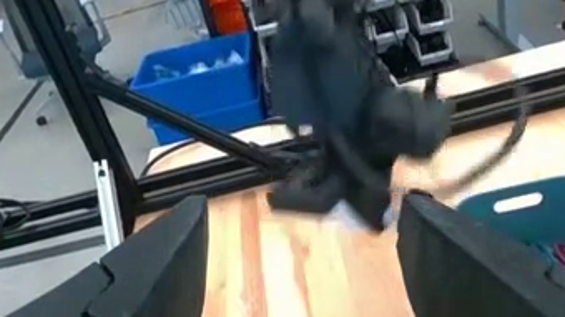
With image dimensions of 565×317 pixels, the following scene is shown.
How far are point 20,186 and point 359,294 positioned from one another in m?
2.560

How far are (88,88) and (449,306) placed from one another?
0.668m

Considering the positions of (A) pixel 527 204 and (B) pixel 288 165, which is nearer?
(A) pixel 527 204

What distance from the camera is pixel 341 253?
643 millimetres

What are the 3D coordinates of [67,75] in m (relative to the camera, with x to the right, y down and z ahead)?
(-0.277, -0.106, 0.666)

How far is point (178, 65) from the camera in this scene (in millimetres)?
2745

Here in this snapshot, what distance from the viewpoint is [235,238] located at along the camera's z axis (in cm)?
70.9

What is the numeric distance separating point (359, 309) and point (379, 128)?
0.783ft

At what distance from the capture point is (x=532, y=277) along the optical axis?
7.2 centimetres

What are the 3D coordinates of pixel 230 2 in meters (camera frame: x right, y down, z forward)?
(-0.273, -0.805, 2.711)

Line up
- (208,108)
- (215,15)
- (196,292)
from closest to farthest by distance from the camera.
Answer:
(196,292), (208,108), (215,15)

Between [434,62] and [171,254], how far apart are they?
101.29 inches

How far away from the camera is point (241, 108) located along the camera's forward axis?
247.6cm

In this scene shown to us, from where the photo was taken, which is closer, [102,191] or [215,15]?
[102,191]

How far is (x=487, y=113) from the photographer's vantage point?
0.781 m

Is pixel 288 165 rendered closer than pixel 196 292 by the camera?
No

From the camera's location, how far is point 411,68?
253.9cm

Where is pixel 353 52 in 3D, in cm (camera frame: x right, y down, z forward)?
(4.3, -6.6, 33.4)

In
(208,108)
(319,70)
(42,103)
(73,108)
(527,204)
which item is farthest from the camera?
(42,103)

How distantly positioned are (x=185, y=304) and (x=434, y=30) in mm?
2533

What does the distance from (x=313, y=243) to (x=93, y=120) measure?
1.089 feet

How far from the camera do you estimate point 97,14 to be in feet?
11.480

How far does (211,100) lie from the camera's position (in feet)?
8.059
